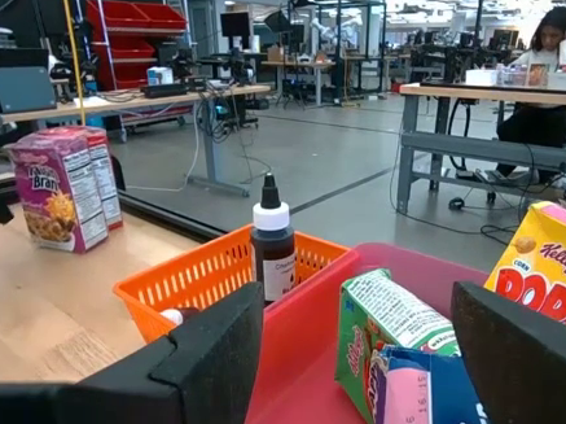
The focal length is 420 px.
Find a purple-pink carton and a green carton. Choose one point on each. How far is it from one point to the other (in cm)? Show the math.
Purple-pink carton: at (52, 160), depth ≈ 42.8 cm
Green carton: at (386, 317), depth ≈ 21.9 cm
Offset in the image plane ≈ 32.9 cm
Depth offset = 42.8 - 21.9 = 20.9 cm
Total distance = √(offset in the image plane² + depth offset²) = √(32.9² + 20.9²) = 39.0 cm
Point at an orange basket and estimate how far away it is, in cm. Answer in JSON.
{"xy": [191, 282], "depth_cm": 33.6}
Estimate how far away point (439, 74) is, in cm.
281.5
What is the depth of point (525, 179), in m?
2.722
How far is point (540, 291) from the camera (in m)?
0.222
